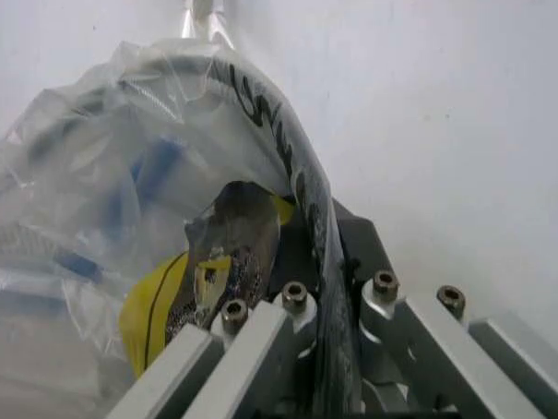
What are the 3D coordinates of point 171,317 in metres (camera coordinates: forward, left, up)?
(0.118, 0.043, -0.032)

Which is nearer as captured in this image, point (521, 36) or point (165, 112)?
point (165, 112)

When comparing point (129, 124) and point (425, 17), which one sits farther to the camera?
point (425, 17)

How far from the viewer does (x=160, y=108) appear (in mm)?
146

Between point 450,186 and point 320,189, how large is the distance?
0.883ft

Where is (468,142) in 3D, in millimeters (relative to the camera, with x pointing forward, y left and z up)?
(301, -193, 51)

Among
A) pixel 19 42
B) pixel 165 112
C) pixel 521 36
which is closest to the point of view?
pixel 165 112

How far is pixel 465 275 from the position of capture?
0.335 metres

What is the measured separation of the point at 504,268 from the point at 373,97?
20.7 centimetres

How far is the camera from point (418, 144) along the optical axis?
1.010ft

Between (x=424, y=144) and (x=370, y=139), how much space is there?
0.055 m

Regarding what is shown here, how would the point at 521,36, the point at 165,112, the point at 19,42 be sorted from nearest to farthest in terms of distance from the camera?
1. the point at 165,112
2. the point at 521,36
3. the point at 19,42

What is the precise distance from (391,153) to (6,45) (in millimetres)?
434

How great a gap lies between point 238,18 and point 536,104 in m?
0.298

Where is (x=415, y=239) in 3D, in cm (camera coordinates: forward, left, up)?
(33.3, -15.2, -2.5)

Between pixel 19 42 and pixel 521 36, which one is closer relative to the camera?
pixel 521 36

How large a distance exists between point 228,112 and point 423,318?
0.100 m

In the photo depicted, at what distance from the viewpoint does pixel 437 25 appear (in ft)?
0.918

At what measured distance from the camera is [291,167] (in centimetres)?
11.1

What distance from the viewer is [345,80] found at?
0.992 ft

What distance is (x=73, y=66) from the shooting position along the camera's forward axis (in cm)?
33.4

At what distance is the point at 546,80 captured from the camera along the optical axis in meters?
0.280

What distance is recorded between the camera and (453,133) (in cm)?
30.1
